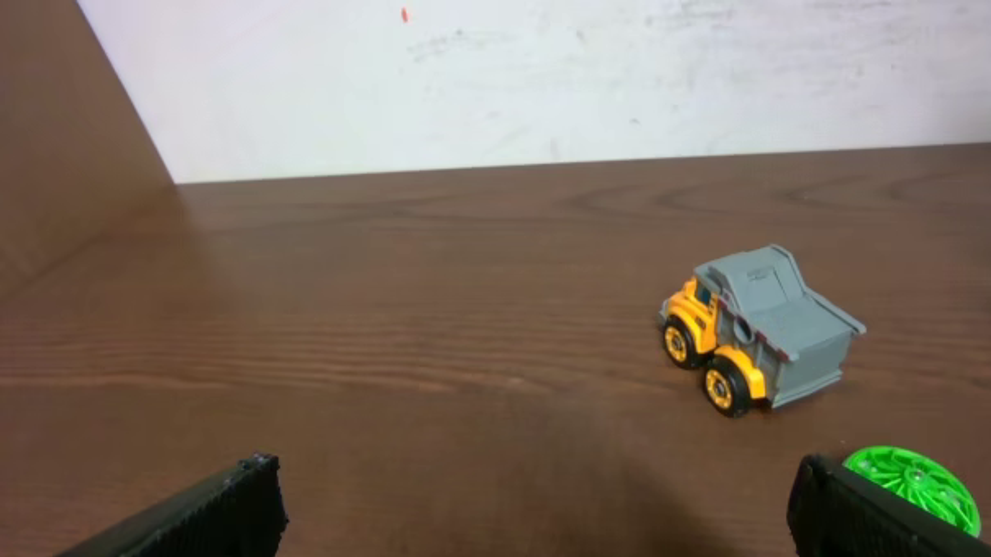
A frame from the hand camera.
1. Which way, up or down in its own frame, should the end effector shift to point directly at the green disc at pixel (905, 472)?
down
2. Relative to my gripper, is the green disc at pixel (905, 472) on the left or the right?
right
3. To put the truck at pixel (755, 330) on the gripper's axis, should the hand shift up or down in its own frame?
down
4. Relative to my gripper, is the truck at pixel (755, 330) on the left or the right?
right
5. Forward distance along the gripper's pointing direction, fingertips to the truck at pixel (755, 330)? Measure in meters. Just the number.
0.161
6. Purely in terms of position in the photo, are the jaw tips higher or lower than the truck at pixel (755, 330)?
lower
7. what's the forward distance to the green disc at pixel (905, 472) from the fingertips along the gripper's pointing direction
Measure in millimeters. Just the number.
104
